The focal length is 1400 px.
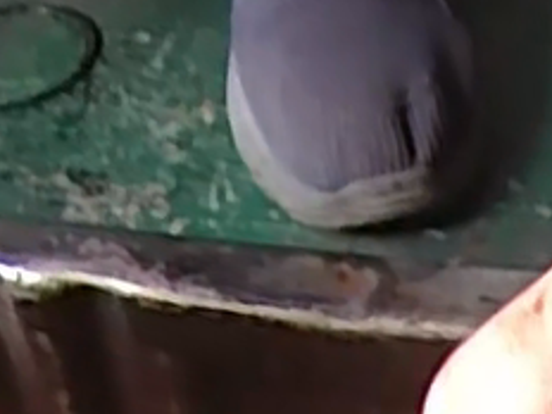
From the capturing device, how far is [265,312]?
0.355 metres

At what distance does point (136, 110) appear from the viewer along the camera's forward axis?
579mm

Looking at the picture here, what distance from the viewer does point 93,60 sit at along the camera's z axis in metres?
0.598

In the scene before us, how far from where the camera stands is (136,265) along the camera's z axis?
368 millimetres

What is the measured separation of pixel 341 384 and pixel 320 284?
27mm

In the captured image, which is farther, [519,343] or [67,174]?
[67,174]

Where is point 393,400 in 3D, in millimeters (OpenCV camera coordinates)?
(30, 50, 360)

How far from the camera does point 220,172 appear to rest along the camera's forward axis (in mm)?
547

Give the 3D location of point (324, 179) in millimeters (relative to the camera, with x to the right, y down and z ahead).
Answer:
(18, -10, 508)

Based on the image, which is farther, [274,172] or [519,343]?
[274,172]

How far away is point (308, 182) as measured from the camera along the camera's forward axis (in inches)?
20.13

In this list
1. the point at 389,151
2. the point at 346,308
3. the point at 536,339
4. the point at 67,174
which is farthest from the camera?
the point at 67,174

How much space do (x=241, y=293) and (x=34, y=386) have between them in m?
0.080

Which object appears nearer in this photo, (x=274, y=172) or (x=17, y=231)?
(x=17, y=231)

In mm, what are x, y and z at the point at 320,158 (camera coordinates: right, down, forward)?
(16, -18, 505)

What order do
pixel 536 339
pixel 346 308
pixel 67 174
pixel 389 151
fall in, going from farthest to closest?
pixel 67 174 → pixel 389 151 → pixel 346 308 → pixel 536 339

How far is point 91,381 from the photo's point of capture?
0.395 metres

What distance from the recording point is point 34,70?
1.972 feet

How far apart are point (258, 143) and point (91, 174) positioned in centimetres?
7.2

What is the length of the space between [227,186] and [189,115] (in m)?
0.043

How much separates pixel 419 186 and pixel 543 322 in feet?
1.108

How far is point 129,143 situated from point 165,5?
6.4 centimetres

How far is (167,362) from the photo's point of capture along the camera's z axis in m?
0.378
